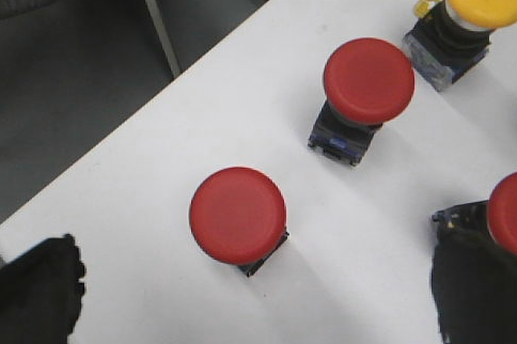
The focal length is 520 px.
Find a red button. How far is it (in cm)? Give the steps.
Pixel: (367, 73)
Opposite edges: (324, 81), (413, 81)
Size in the image = 413 - 324 = 89 px
Real size: about 3.7 cm
Distance from the camera = focal length * real size / size in the image = 520 * 3.7 / 89 = 21.6 cm
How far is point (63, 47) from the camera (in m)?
1.129
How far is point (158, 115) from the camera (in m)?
0.293
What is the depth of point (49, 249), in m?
0.100
